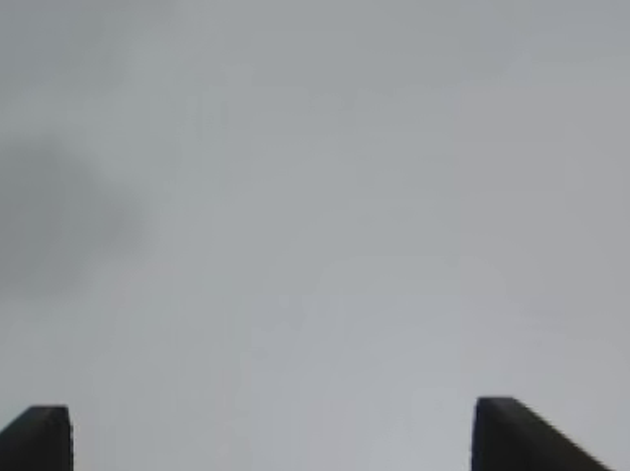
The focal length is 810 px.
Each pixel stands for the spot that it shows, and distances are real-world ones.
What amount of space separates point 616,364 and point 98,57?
0.26 m

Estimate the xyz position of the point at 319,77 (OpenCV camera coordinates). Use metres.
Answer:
(0.002, -0.068, 0.353)

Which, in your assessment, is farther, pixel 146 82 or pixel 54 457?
pixel 146 82

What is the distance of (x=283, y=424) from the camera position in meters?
0.35

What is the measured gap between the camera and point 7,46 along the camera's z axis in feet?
1.10

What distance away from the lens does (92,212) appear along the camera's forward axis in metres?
0.34

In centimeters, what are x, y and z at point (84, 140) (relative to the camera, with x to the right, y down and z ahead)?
(-9.7, -4.0, 33.8)

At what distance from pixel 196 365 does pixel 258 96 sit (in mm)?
118

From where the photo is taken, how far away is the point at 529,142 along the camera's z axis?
1.203 ft

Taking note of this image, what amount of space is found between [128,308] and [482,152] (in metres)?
0.17

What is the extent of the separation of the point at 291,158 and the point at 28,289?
12.4cm

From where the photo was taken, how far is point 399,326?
1.174 ft

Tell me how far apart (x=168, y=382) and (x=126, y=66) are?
13.6 cm

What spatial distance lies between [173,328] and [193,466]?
2.34 inches

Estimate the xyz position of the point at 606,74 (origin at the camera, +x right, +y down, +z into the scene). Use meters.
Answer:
(0.127, -0.071, 0.372)

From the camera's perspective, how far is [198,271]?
0.34 m

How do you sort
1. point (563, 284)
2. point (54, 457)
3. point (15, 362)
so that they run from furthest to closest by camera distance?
point (563, 284) → point (15, 362) → point (54, 457)

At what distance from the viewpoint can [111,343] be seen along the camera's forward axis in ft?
1.11

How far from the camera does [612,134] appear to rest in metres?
0.37

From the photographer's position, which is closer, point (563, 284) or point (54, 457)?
point (54, 457)

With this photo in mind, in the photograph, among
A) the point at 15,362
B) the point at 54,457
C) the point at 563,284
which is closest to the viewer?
the point at 54,457

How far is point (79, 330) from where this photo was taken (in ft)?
1.11
